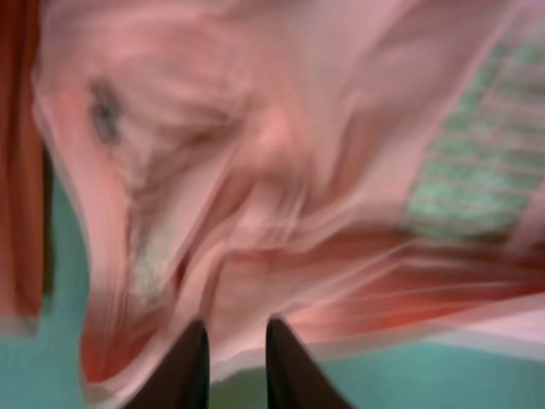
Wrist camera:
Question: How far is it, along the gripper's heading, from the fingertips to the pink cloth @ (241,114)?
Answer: Estimated 0.10 metres.

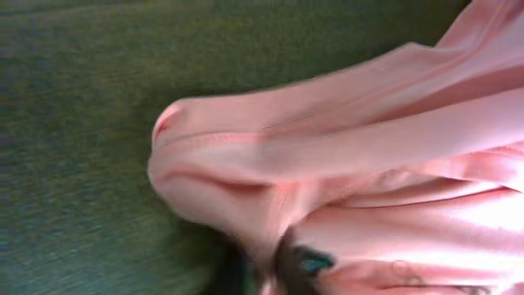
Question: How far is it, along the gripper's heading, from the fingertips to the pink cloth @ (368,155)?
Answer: Estimated 0.03 metres.

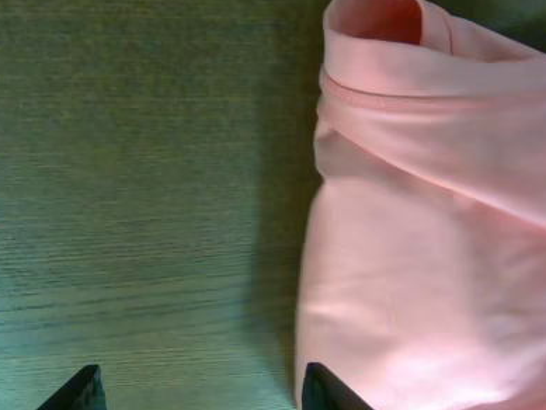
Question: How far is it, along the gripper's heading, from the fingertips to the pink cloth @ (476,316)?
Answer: Estimated 0.10 metres.

